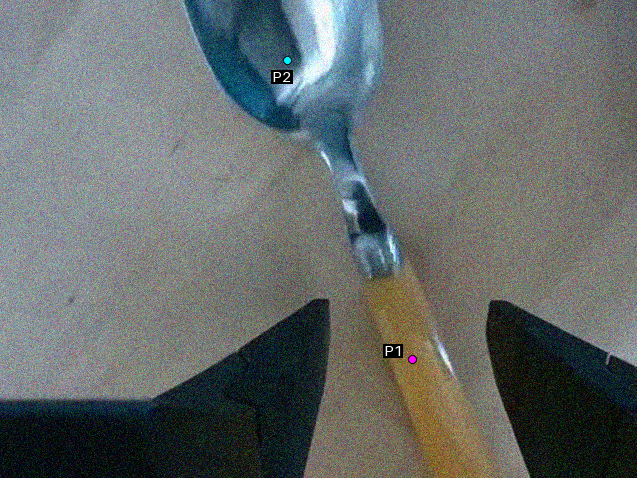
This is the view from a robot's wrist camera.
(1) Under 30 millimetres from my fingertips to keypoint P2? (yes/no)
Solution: no
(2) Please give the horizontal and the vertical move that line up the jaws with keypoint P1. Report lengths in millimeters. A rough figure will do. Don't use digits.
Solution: two millimetres right and fifteen millimetres down
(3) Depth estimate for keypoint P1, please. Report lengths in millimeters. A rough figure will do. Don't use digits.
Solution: one hundred eighteen millimetres
